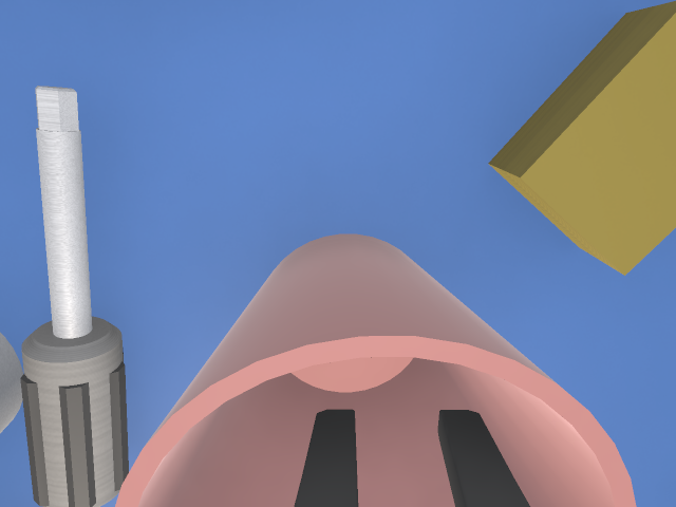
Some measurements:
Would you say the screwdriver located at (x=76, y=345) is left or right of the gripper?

left

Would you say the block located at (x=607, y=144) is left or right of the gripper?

right

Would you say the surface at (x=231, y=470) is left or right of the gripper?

left

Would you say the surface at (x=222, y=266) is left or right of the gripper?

left

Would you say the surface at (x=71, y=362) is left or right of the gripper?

left

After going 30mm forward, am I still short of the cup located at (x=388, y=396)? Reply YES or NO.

YES

